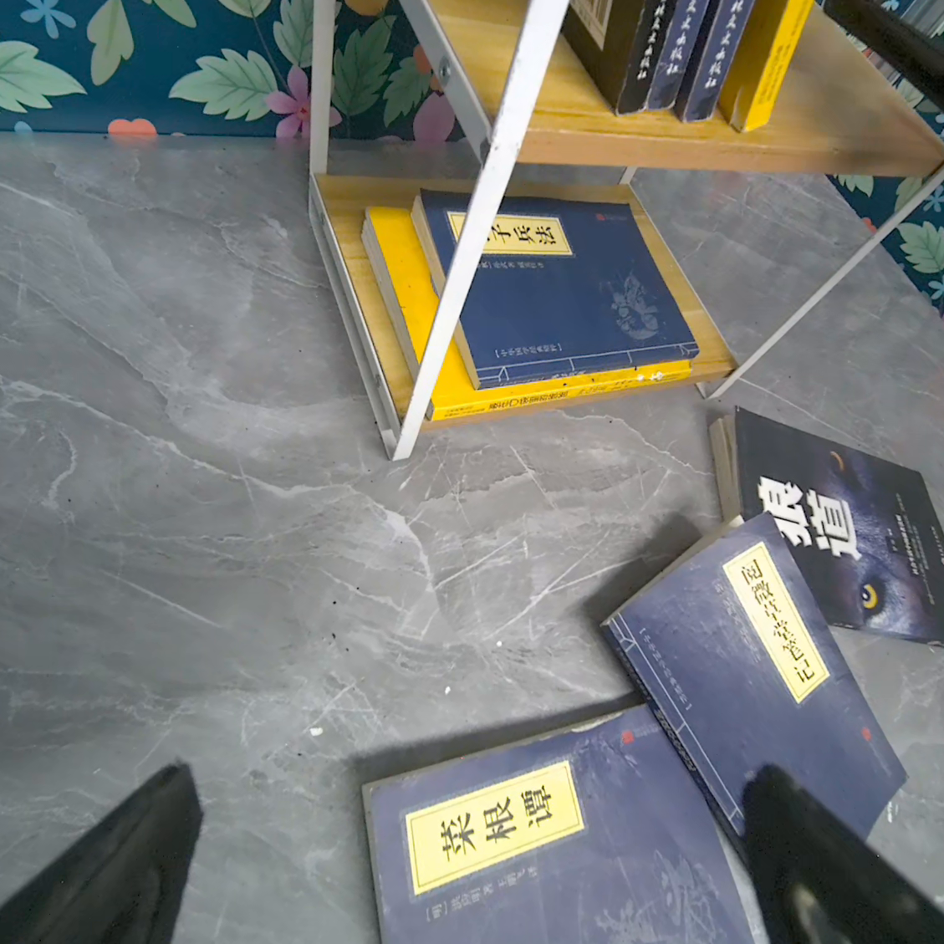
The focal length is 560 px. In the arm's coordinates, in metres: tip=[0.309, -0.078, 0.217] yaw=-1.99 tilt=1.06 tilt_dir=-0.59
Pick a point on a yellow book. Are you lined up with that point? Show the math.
Yellow book: at (392, 245)
Spot straight below the gripper: (353, 837)
Offset right in the picture: about -0.018 m, ignoring height (the point only appears right of the landing spot because of the viewpoint)
Offset up in the picture: about 0.298 m
Picture right, in the arm's axes = (cos(yaw), sin(yaw)) = (cos(-1.99), sin(-1.99)) = (-0.407, -0.913)
Picture up, in the arm's axes = (-sin(yaw), cos(yaw)) = (0.913, -0.407)
Move = offset right * picture right + offset up * picture up = -0.018 * (-0.407, -0.913) + 0.298 * (0.913, -0.407) = (0.279, -0.105) m
Target = tip + move = (0.309, -0.078) + (0.279, -0.105) = (0.588, -0.183) m
Length of the move = sqrt(0.279^2 + (-0.105)^2) = 0.298 m
Lined up (within 0.02 m)? 0.298 >= 0.02, so no
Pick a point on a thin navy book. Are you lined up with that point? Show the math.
Thin navy book: at (721, 638)
Spot straight below the gripper: (353, 837)
Offset right in the picture: about 0.212 m
Offset up in the picture: about 0.099 m
Picture right, in the arm's axes = (cos(yaw), sin(yaw)) = (cos(-1.99), sin(-1.99)) = (-0.407, -0.913)
Picture up, in the arm's axes = (-sin(yaw), cos(yaw)) = (0.913, -0.407)
Move = offset right * picture right + offset up * picture up = 0.212 * (-0.407, -0.913) + 0.099 * (0.913, -0.407) = (0.004, -0.234) m
Target = tip + move = (0.309, -0.078) + (0.004, -0.234) = (0.313, -0.312) m
Length of the move = sqrt(0.004^2 + (-0.234)^2) = 0.234 m
Lined up (within 0.02 m)? 0.234 >= 0.02, so no
